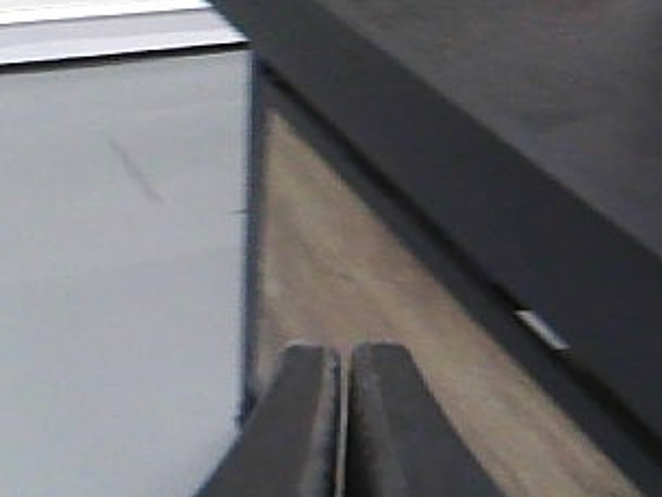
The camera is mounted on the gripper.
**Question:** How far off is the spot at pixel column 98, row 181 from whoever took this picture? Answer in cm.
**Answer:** around 231.9 cm

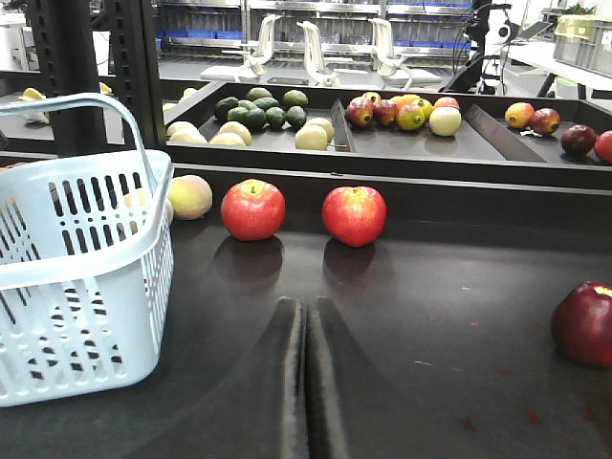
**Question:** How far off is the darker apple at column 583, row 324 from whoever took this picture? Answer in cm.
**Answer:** around 47.7 cm

